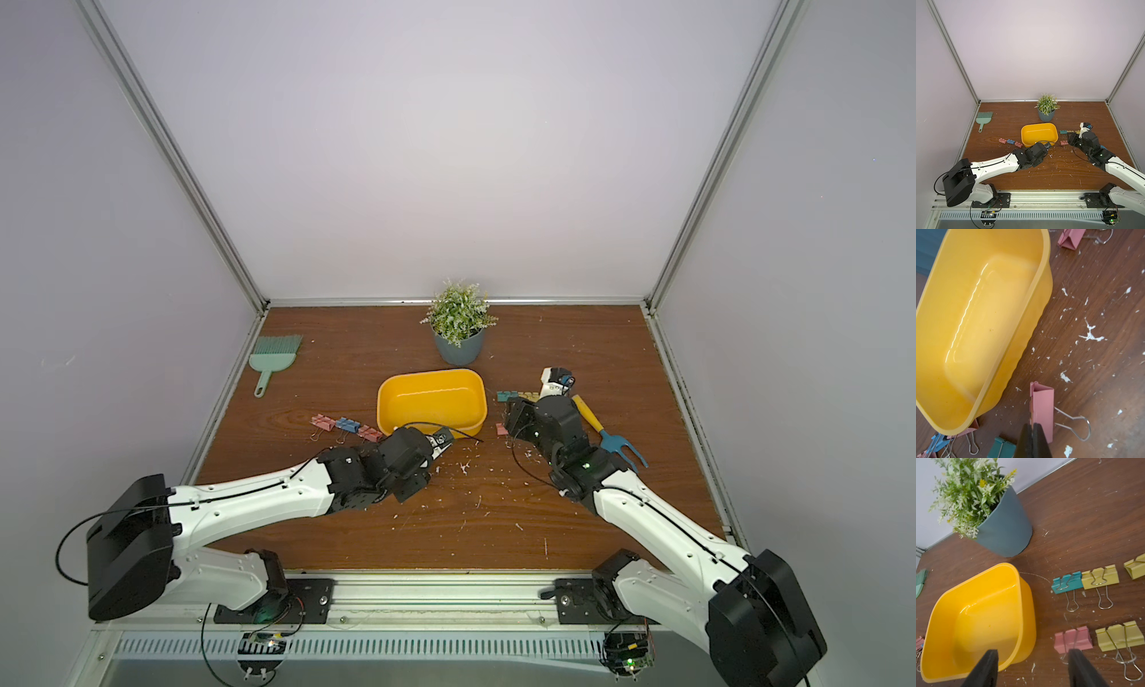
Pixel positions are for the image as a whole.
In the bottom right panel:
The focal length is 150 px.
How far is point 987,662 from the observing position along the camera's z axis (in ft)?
0.254

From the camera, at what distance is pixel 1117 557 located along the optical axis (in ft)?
0.818

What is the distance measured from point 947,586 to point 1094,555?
44.6 centimetres

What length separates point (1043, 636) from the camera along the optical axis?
25.4 cm

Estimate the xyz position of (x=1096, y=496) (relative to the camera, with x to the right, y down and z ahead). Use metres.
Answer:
(0.140, -0.151, 0.323)

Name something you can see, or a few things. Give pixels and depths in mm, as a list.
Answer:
- yellow binder clips (1120, 638): 194 mm

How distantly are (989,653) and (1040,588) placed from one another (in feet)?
0.712

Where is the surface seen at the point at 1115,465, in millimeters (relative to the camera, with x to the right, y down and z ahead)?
(186, -219, 332)

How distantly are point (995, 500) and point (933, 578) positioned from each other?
44.2 cm

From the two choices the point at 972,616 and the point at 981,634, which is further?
the point at 972,616

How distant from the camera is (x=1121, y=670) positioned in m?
0.189

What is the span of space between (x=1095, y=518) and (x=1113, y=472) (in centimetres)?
11.5

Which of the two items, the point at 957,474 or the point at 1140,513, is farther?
the point at 1140,513

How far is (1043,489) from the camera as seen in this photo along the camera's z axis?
428mm

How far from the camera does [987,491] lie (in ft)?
0.744

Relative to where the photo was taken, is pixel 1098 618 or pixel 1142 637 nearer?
pixel 1142 637

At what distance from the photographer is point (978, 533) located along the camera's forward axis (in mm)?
267

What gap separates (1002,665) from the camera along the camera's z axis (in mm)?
194
